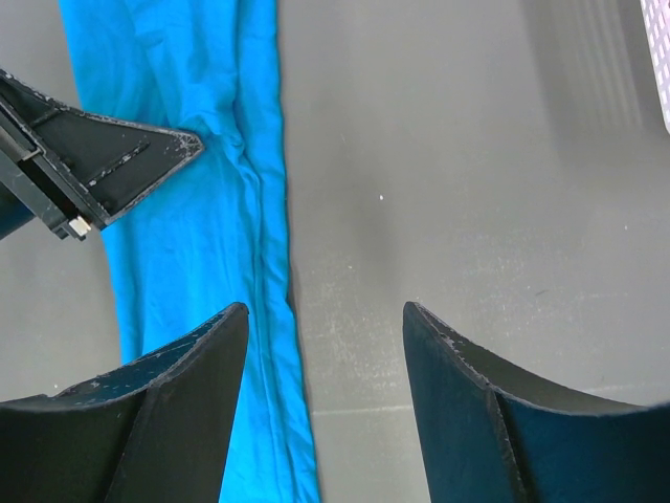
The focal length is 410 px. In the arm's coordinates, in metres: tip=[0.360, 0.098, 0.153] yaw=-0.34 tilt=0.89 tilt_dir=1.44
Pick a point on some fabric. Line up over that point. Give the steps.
Fabric: at (192, 65)
Where the gripper would land: (377, 283)
Gap right in the picture ≈ -0.121 m
Gap up in the picture ≈ 0.147 m
Picture right, in the arm's axes = (cos(yaw), sin(yaw)) = (cos(-0.34), sin(-0.34)) = (0.943, -0.333)
Picture up, in the arm's axes = (-sin(yaw), cos(yaw)) = (0.333, 0.943)
Move = gap right · picture right + gap up · picture up = -0.121 · (0.943, -0.333) + 0.147 · (0.333, 0.943) = (-0.065, 0.179) m
Goal = tip + move = (0.360, 0.098) + (-0.065, 0.179) = (0.295, 0.277) m
Distance to move = √((-0.065)² + 0.179²) = 0.190 m
Lined up to begin with (within 0.02 m)? 0.190 ≥ 0.02, so no
